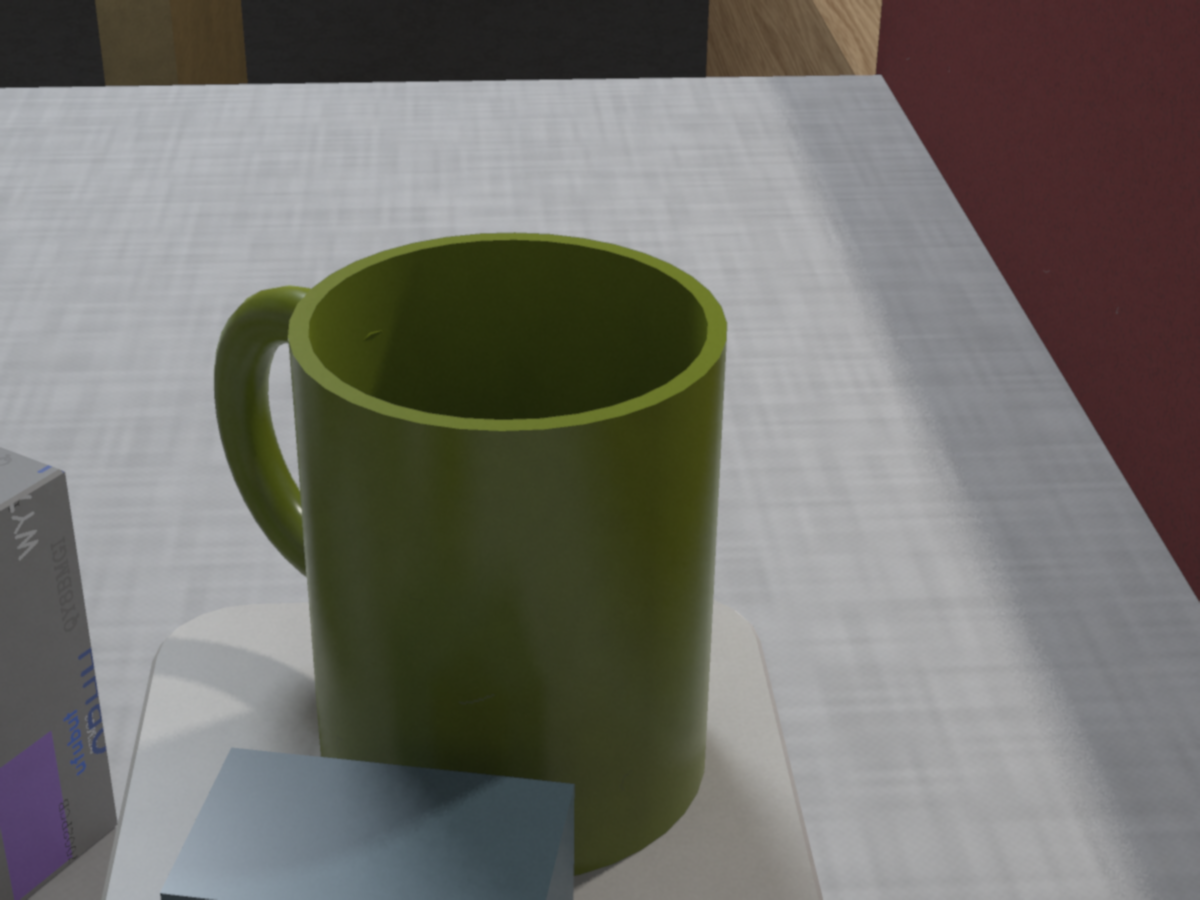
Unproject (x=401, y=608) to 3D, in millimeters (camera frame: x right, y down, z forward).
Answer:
(-29, 23, 285)

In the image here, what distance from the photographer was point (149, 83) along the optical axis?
1642 mm

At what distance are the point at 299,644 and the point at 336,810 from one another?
0.292 feet

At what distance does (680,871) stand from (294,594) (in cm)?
23.8

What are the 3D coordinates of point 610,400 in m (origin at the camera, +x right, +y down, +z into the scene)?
(0.002, -0.008, 0.330)

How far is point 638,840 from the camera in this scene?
313 mm

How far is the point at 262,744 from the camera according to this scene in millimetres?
336

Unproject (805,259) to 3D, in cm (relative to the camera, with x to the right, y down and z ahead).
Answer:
(7.7, -7.1, 71.8)

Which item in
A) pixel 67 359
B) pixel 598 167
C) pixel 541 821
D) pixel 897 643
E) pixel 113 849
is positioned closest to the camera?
pixel 541 821

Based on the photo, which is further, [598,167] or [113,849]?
[598,167]

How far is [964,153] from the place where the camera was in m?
0.754

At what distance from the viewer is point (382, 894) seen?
0.262 m

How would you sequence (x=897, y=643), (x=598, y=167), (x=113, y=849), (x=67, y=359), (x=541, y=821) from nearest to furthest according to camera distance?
1. (x=541, y=821)
2. (x=113, y=849)
3. (x=897, y=643)
4. (x=67, y=359)
5. (x=598, y=167)

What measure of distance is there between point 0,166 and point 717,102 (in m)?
0.309

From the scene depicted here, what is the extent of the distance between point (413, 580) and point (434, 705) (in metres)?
0.022

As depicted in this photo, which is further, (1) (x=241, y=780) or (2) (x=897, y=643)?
(2) (x=897, y=643)

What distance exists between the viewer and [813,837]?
0.444 m

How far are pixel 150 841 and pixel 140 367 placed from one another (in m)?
0.345

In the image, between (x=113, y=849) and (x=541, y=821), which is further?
(x=113, y=849)

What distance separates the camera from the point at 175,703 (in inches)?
13.62

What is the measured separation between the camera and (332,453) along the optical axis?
0.918ft

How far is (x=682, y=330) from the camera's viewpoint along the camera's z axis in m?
0.309

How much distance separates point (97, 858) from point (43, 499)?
0.093m
